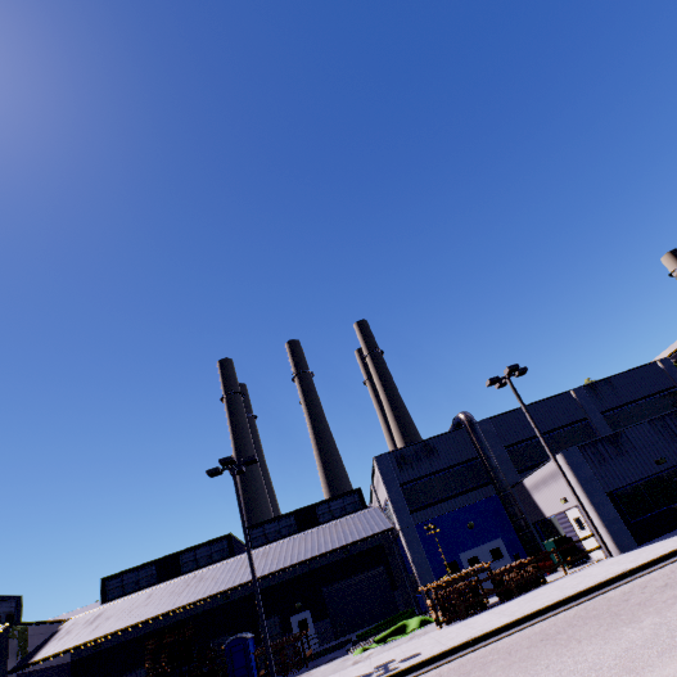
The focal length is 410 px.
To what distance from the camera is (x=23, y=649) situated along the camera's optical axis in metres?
25.5

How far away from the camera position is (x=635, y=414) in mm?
28951

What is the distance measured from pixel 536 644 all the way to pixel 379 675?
17.9ft

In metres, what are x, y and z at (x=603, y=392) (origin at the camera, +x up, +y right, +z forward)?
(-4.30, 20.35, 29.92)

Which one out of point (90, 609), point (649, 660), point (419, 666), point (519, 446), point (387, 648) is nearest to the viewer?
point (649, 660)

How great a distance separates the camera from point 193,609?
3009 centimetres

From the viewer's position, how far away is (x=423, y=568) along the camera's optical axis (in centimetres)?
2406

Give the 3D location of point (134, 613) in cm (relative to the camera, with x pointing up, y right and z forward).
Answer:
(-1818, -1328, 2671)

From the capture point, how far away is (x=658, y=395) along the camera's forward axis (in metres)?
29.5

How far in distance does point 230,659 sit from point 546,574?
63.1 feet

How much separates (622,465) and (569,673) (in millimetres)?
15512

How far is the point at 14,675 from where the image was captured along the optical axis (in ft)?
79.4

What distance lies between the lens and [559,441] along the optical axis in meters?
28.2

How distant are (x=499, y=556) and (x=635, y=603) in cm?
1603

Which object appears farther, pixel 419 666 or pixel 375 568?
pixel 375 568

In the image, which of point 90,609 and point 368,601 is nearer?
point 368,601

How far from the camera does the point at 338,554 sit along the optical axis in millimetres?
31461

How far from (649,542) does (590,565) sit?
2.83 m

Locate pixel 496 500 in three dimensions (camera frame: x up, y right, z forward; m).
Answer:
(-10.99, 10.65, 26.15)

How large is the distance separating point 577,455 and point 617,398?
44.9 ft

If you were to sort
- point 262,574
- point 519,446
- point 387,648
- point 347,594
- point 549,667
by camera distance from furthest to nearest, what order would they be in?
point 347,594
point 519,446
point 262,574
point 387,648
point 549,667

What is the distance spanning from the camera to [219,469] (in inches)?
795
